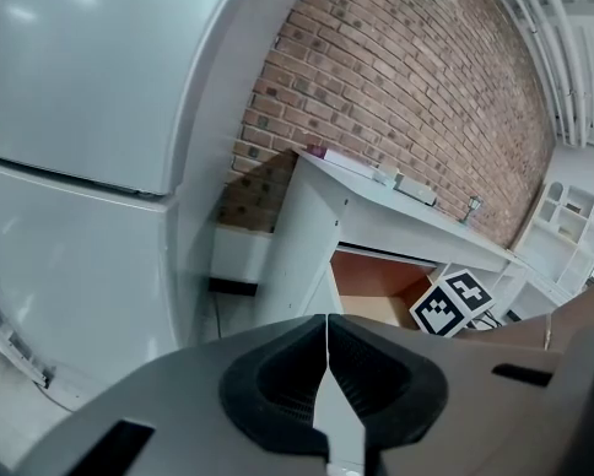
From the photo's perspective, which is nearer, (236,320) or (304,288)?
(304,288)

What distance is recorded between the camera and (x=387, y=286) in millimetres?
389

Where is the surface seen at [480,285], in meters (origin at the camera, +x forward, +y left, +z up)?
(0.174, -0.241, -0.069)

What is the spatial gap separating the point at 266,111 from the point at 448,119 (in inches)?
36.41

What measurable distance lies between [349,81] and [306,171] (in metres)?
0.466

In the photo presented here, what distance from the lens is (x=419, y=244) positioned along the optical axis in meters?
0.287

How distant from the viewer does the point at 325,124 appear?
2.093 feet

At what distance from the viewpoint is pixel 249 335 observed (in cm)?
8.3

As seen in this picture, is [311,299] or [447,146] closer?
[311,299]

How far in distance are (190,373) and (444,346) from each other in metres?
0.096

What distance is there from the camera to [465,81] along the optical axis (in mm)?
556

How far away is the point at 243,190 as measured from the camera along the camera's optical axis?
72.4 cm

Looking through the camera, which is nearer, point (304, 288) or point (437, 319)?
point (437, 319)

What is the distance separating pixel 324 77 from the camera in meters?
0.544

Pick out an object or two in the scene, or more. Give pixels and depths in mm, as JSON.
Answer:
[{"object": "brick wall", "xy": [424, 76], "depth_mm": 552}]

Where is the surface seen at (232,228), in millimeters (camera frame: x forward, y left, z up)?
(792, 277, 38)

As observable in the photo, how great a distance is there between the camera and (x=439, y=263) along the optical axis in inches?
14.06

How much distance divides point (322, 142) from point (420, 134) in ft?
1.692
